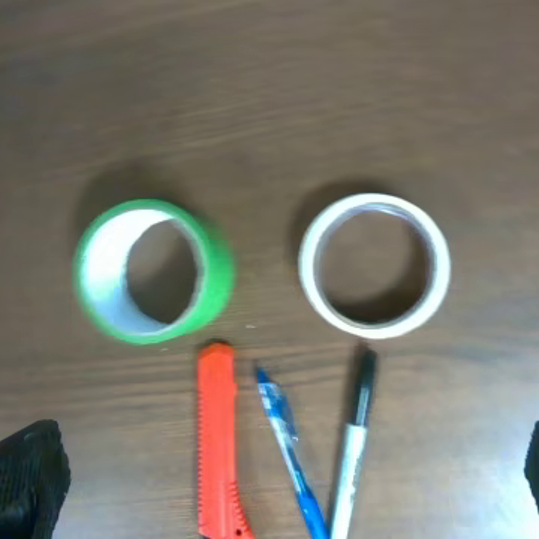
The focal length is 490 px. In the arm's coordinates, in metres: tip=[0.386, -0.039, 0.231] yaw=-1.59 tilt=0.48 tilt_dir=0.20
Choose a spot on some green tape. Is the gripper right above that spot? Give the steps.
Green tape: at (111, 237)
Spot straight below the gripper: (341, 331)
Offset right in the picture ≈ -0.151 m
Offset up in the picture ≈ 0.062 m
Picture right, in the arm's axes = (cos(yaw), sin(yaw)) = (cos(-1.59), sin(-1.59)) = (-0.019, -1.000)
Picture up, in the arm's axes = (-sin(yaw), cos(yaw)) = (1.000, -0.019)
Move = offset right × picture right + offset up × picture up = -0.151 × (-0.019, -1.000) + 0.062 × (1.000, -0.019) = (0.065, 0.150) m
Target = tip + move = (0.386, -0.039) + (0.065, 0.150) = (0.451, 0.111) m
Length of the move = √(0.065² + 0.150²) = 0.163 m
Lined up (within 0.02 m)? 0.163 ≥ 0.02, so no
